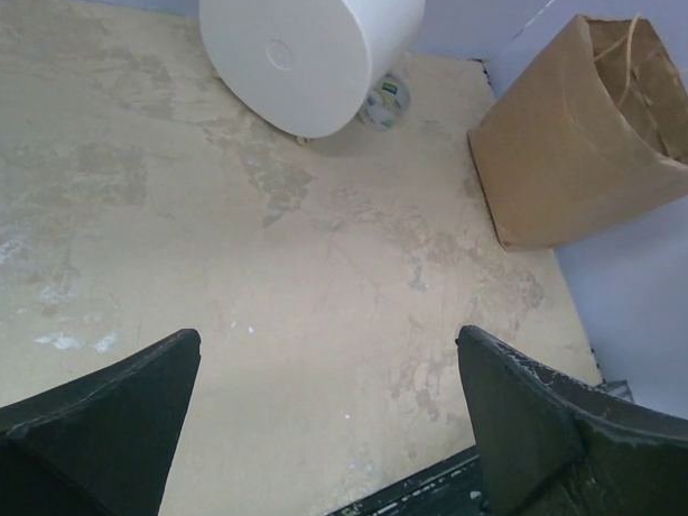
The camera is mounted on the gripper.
**How far is the surface at column 293, row 468 from where the picture was taken? Measure in centimeters.**
50.3 centimeters.

**How far is the surface at column 481, row 218 from where the picture was taken? Measure in centimeters.**
78.5 centimeters.

**How far is the surface at column 536, row 389 from where the picture was taken? Measure in centimeters.**
8.7 centimeters.

**How far is the surface at column 518, row 22 from where the picture was taken? Measure in centimeters.**
88.4 centimeters.

**How far is the surface at column 70, row 141 from where the picture was taken? Measure in centimeters.**
51.1 centimeters.

**How far is the surface at column 184, row 433 from where the picture was taken? Measure in centimeters.**
46.5 centimeters.

**Depth of the surface at column 124, row 306 from the viewer? Measure in centimeters.**
48.0 centimeters.

**The surface at column 293, row 468 from the surface at column 184, row 433, distance? Measure in centimeters.**
13.1 centimeters.

